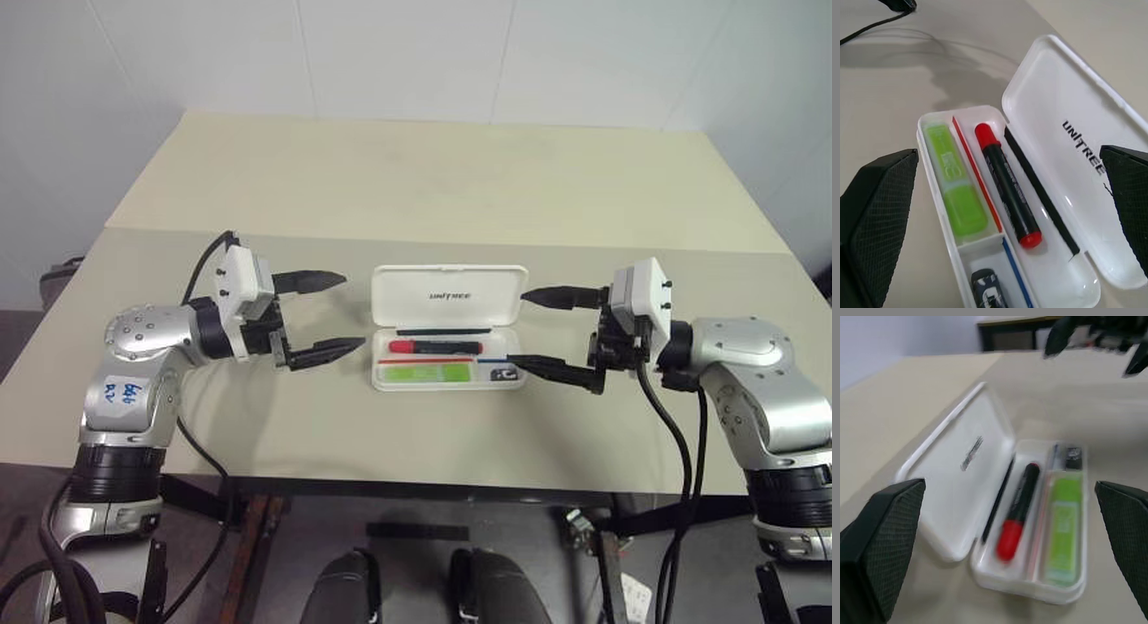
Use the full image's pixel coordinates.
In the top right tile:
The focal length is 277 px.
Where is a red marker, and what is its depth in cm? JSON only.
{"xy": [1007, 184], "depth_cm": 23.4}
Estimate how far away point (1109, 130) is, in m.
0.19
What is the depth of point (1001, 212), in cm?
22.6
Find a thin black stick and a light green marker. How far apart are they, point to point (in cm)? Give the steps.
Thin black stick: at (1040, 189), depth: about 24.4 cm
Light green marker: at (952, 184), depth: about 22.6 cm
Offset across the image: about 7.6 cm
Depth offset = 24.4 - 22.6 = 1.8 cm
Distance = sqrt(offset across the image^2 + depth offset^2) = sqrt(7.6^2 + 1.8^2) = 7.8 cm
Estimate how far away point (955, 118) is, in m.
0.28
